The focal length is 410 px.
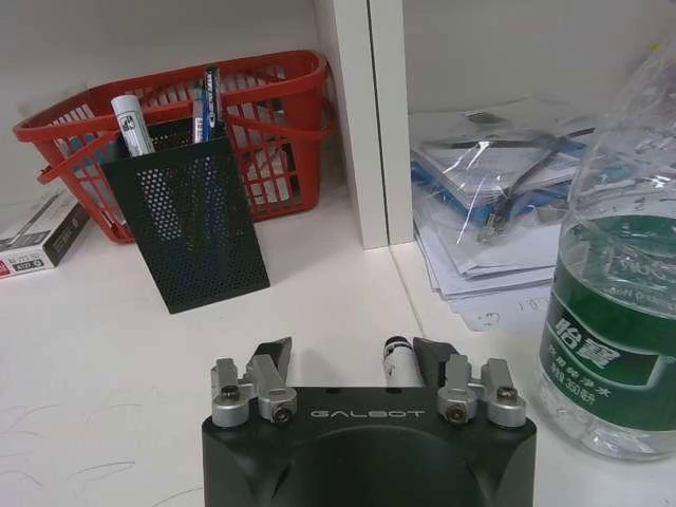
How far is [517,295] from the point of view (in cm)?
24.8

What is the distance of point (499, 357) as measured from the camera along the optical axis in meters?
0.215

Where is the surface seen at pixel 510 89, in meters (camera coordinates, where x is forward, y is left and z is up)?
(0.494, -0.215, 0.202)

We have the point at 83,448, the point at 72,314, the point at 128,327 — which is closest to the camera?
the point at 83,448

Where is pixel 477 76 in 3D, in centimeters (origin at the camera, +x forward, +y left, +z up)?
(48.3, -17.1, 21.2)

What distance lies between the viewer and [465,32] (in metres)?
0.456

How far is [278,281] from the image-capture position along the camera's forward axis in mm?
299

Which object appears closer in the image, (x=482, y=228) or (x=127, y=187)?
(x=127, y=187)

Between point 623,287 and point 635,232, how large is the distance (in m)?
0.018

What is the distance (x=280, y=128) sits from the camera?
0.310 m

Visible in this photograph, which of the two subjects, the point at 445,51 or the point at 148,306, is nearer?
the point at 148,306

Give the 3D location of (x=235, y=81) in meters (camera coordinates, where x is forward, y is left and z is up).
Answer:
(0.450, 0.107, 0.192)

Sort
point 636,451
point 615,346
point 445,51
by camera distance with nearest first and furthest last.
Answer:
point 615,346 → point 636,451 → point 445,51

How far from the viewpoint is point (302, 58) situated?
1.419 feet

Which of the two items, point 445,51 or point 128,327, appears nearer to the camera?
point 128,327

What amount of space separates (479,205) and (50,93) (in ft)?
1.524

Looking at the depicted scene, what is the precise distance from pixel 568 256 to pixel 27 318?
35.3 cm

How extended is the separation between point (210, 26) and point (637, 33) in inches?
18.92

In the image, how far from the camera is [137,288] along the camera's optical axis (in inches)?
12.51

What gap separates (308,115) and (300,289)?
5.51 inches

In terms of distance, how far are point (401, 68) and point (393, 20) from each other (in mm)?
26

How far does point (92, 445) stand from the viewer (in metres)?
0.207

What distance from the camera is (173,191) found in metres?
0.242
